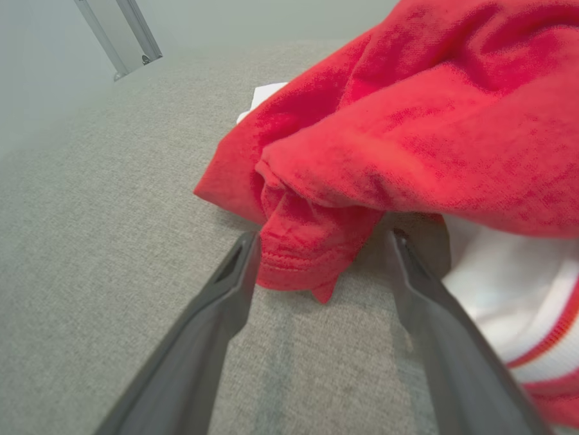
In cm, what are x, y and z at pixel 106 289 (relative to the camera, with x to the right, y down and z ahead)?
(-10.4, 4.1, 18.6)

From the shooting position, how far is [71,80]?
0.828m

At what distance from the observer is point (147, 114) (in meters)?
0.325

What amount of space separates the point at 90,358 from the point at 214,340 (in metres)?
0.128

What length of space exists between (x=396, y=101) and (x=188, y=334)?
3.32 inches

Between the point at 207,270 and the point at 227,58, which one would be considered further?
the point at 227,58

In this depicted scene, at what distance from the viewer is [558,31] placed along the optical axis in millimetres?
72

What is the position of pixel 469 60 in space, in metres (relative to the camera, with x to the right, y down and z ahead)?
(0.053, -0.047, 0.089)

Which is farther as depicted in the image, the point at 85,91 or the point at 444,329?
the point at 85,91

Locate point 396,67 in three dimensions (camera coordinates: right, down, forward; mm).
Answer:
(37, -52, 108)

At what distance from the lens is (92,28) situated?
2.773 feet

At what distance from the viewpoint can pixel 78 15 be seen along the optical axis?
81.0cm

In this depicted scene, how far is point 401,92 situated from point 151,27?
107.6 centimetres

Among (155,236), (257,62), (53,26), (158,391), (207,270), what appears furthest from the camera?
(53,26)

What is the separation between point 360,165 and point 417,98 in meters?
0.027

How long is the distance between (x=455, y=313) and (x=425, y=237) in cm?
7.7

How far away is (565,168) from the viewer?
0.065 metres

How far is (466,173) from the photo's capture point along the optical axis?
7.5 centimetres

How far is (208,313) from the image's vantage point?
78 millimetres

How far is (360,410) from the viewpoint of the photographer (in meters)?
0.112

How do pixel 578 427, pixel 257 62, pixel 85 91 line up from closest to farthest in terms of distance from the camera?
pixel 578 427, pixel 257 62, pixel 85 91

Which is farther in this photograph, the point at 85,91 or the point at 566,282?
the point at 85,91

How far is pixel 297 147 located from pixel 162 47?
1.059m
